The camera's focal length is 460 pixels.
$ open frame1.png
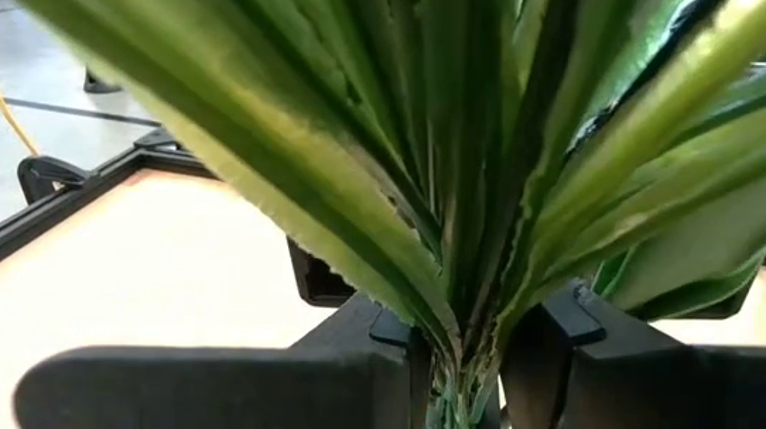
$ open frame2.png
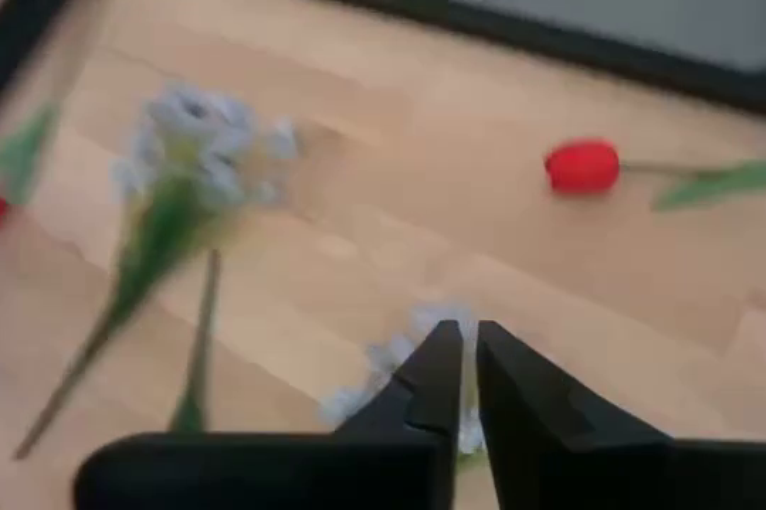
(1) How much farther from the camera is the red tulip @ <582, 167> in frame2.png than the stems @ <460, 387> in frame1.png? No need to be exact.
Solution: 21 cm
